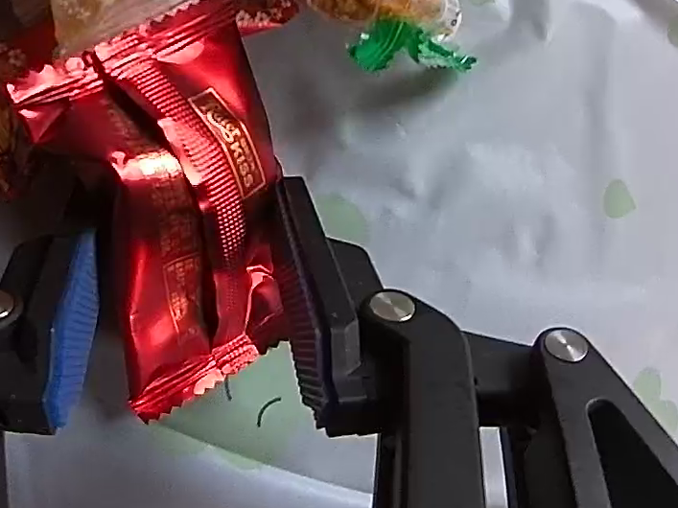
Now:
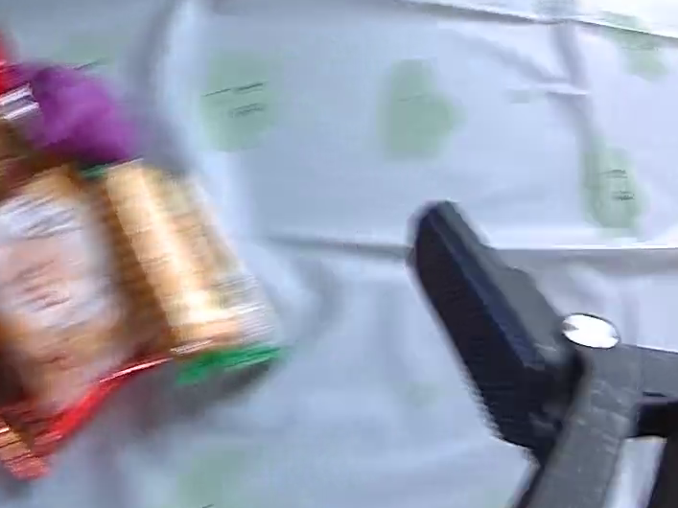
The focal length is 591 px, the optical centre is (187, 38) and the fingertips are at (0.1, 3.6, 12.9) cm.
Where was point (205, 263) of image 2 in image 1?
out of view
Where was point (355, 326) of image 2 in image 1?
[554, 64]
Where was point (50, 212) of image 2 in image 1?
out of view
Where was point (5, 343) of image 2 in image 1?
out of view
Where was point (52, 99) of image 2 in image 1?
out of view
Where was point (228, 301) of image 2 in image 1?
out of view
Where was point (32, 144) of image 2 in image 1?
out of view
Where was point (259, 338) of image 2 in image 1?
[446, 24]
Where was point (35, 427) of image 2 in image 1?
[26, 98]
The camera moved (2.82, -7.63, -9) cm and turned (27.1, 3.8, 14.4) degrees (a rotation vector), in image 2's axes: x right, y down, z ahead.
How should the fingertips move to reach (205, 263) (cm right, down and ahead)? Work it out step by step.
Same point in image 1: out of view, so can't triangulate
Estimated depth ≈ 22.3 cm
Right of the camera ≈ 0.7 cm
Down from the camera ≈ 9.0 cm
From the fingertips = (right, down, depth) - fingertips = (0.7, 9.0, 22.3) - (0.1, 3.6, 12.9) = (0.6, 5.4, 9.4) cm
Between the fingers? no
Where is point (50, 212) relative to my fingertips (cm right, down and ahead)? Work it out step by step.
Same point in image 1: out of view, so can't triangulate
Estimated depth ≈ 22.9 cm
Right of the camera ≈ -5.6 cm
Down from the camera ≈ 7.1 cm
From the fingertips = (right, down, depth) - fingertips = (-5.6, 7.1, 22.9) - (0.1, 3.6, 12.9) = (-5.7, 3.5, 10.0) cm
Between the fingers? no
